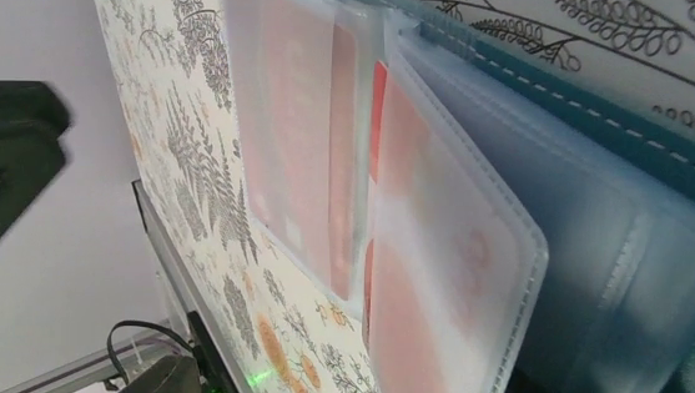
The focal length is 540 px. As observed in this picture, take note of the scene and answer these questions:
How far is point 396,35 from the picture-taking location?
101 mm

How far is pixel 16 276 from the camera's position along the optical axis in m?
0.643

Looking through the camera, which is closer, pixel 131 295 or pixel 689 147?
pixel 689 147

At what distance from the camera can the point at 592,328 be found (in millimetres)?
75

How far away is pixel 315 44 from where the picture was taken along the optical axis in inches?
4.66

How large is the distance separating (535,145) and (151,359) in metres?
0.776

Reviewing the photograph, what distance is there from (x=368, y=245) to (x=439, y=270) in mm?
48

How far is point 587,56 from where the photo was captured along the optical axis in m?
0.076

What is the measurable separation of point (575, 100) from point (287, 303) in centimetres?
19.3

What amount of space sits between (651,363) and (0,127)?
0.152m

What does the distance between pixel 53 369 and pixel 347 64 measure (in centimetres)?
82.7

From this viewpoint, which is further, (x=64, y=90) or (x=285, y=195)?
(x=64, y=90)

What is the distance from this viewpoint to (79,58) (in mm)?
536

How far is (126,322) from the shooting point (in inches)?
30.21

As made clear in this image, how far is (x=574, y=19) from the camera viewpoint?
0.249 feet

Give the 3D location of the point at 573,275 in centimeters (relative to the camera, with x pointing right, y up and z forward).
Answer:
(3.1, -1.1, 7.5)

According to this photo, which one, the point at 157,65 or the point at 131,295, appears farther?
the point at 131,295

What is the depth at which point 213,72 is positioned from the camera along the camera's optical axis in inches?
9.03

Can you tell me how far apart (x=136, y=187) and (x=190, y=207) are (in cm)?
31.1

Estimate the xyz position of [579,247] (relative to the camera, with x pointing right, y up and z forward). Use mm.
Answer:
(31, -7, 73)

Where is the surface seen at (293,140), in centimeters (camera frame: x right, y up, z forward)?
(-1.5, 1.5, 14.4)

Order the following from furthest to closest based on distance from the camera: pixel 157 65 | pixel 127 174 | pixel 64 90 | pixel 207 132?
pixel 127 174 > pixel 64 90 > pixel 157 65 > pixel 207 132

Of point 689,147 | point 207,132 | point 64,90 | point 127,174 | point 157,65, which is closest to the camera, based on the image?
point 689,147
